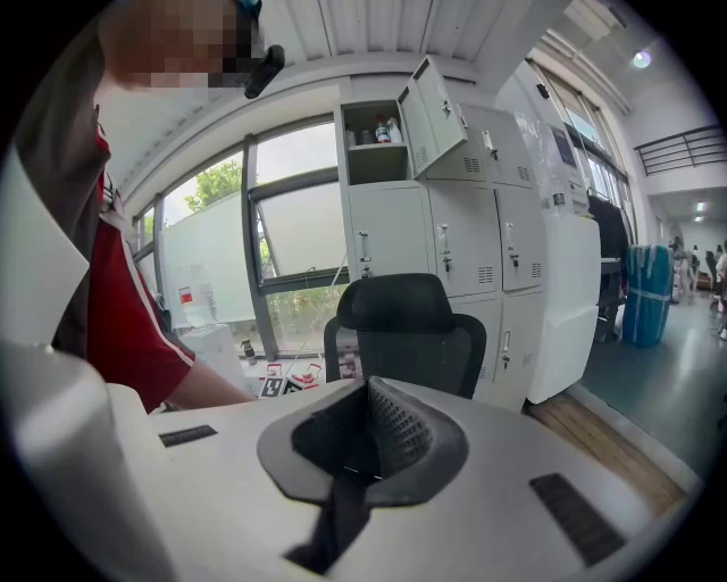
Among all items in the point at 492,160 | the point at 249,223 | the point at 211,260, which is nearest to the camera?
the point at 492,160

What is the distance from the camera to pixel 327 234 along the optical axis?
55.17 inches

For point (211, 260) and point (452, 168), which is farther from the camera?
point (211, 260)

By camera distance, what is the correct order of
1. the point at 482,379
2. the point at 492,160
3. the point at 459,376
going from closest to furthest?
the point at 459,376 < the point at 492,160 < the point at 482,379

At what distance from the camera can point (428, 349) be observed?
48.9 centimetres

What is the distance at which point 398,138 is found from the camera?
632 millimetres

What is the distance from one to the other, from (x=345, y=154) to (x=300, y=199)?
0.956 metres

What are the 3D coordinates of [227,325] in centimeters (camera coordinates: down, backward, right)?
(24.8, -112.8, -107.6)

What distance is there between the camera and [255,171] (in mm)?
1272

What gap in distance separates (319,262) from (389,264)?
38.37 inches

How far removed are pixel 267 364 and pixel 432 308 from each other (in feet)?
5.259

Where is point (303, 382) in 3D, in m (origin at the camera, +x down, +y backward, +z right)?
(0.548, -0.966, -0.381)

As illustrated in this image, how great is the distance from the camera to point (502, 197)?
1.811 ft

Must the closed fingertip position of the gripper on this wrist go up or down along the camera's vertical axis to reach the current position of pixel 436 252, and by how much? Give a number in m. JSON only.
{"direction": "up", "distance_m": 0.204}

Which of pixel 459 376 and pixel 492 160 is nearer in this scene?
pixel 459 376

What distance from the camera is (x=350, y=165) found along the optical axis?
0.673m

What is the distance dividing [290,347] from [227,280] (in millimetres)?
898

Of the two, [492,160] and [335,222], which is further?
[335,222]

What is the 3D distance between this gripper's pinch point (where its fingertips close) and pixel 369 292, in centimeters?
43.8

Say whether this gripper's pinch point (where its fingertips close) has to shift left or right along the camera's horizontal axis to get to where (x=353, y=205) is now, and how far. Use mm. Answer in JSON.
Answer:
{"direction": "left", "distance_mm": 35}

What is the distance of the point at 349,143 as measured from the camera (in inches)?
23.76

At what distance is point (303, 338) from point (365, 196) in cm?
133.1

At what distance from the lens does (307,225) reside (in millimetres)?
1392

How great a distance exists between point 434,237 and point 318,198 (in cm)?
117.1

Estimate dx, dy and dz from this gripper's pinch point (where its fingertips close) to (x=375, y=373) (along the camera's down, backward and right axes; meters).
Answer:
(0.215, -0.444, 0.041)

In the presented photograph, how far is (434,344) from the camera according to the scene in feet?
1.585

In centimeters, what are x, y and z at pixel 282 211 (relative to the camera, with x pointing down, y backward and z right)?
(-73.3, -137.0, -74.3)
